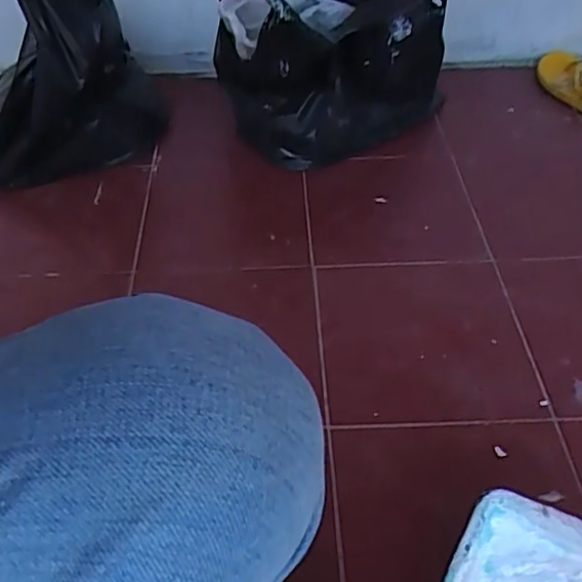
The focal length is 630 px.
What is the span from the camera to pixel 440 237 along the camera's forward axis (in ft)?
2.402

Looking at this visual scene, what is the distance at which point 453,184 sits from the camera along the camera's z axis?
2.593 feet

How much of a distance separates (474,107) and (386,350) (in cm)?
47.9

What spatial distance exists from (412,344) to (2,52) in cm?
70.2

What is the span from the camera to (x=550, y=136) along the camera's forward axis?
89.5cm

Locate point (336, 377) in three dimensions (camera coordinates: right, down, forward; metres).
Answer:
(0.043, 0.081, 0.599)

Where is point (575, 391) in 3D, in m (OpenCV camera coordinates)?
(0.262, 0.093, 0.594)

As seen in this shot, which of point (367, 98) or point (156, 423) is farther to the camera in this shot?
point (367, 98)

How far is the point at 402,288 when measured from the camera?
68.4 centimetres

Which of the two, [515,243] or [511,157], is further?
[511,157]

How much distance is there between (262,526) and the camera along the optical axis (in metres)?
0.157

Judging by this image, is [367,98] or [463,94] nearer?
[367,98]

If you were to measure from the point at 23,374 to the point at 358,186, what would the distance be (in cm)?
66.7

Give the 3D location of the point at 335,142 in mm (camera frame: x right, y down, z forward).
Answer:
(59, -196, 827)

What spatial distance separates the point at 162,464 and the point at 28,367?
0.051m

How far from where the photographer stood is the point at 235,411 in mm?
158

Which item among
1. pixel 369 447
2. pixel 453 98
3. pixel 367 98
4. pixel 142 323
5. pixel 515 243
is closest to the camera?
pixel 142 323

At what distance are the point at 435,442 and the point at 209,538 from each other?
0.445 metres

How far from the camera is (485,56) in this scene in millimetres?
1053

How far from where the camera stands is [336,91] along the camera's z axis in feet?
2.604

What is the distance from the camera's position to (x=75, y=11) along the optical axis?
67.5cm

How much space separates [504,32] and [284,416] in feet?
3.349

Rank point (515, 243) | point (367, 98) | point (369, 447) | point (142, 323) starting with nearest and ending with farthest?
point (142, 323) → point (369, 447) → point (515, 243) → point (367, 98)
